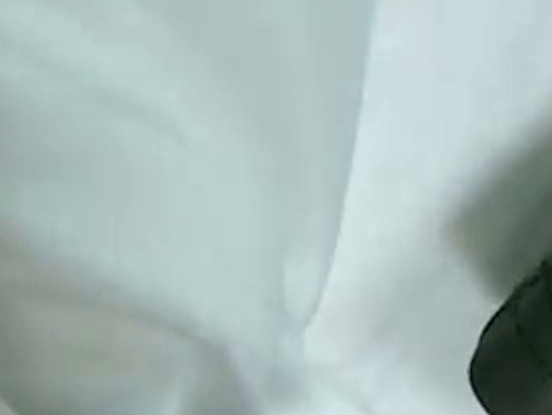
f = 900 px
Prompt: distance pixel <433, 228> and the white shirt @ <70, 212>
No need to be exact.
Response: ~6 centimeters

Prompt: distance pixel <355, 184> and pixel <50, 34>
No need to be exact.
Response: ~5 centimeters

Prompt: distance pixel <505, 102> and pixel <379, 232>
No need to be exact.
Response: ~3 centimeters

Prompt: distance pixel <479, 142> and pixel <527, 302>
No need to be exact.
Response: ~3 centimeters

